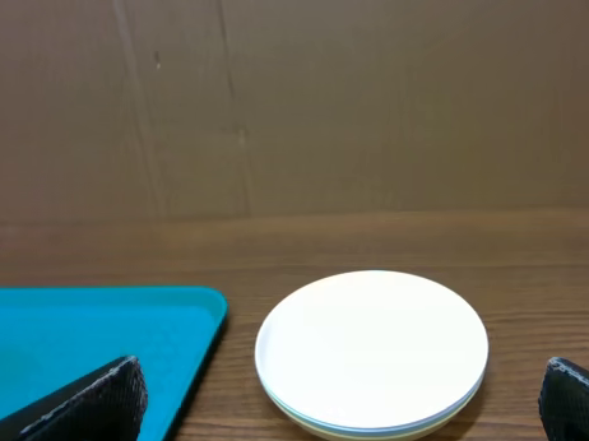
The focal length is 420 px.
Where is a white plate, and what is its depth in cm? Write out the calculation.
Position in the image: (374, 342)
Opposite edges: (256, 350), (487, 350)
Size in the image = 487 - 256 = 231 px
Real size ≈ 17.8 cm
Depth = focal length * real size / size in the image = 420 * 17.8 / 231 = 32.4 cm
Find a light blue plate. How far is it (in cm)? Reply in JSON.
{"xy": [26, 338], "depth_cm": 40.1}
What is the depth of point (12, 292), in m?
0.457
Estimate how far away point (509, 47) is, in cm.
53.1
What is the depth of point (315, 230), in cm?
59.0
